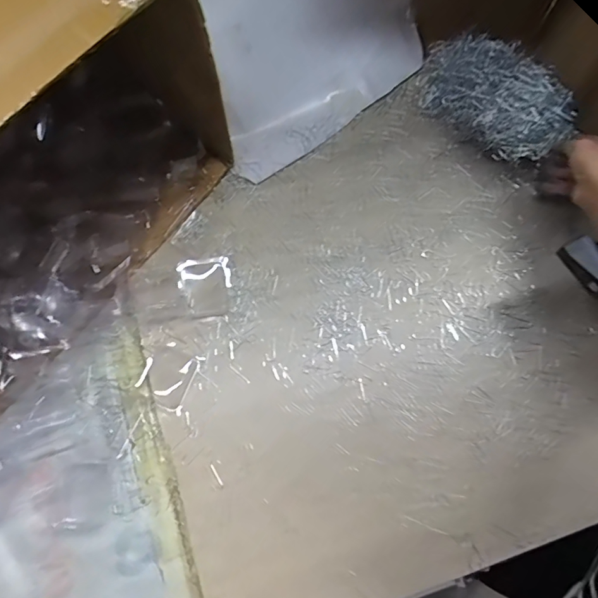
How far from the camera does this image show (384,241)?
658mm

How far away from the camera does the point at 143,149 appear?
59.5 cm

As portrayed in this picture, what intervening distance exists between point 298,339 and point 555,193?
44.9 centimetres

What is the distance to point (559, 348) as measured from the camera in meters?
0.599

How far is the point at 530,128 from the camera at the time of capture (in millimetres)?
614

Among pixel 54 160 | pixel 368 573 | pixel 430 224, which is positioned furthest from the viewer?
pixel 430 224

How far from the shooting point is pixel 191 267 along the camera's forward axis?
64.1cm

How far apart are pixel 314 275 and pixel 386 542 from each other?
0.363m

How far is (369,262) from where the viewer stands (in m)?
0.648

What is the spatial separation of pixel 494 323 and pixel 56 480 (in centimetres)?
62.2

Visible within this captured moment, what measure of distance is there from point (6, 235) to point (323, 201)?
441 millimetres

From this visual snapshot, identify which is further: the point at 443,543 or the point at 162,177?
the point at 162,177

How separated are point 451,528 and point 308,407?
0.747ft

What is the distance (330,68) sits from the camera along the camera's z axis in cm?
76.5

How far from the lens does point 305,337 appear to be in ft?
2.012

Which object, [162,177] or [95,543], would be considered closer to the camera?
[95,543]

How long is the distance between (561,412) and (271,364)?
387 mm

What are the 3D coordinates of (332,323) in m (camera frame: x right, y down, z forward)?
(0.047, 0.035, 0.617)

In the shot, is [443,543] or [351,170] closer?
[443,543]

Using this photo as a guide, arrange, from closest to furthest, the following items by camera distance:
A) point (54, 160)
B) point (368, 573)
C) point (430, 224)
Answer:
point (368, 573), point (54, 160), point (430, 224)

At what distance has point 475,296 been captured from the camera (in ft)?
2.062

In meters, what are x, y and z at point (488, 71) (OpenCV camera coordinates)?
(0.288, -0.345, 0.655)

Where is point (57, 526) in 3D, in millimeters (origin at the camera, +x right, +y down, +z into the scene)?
(-301, 285, 540)
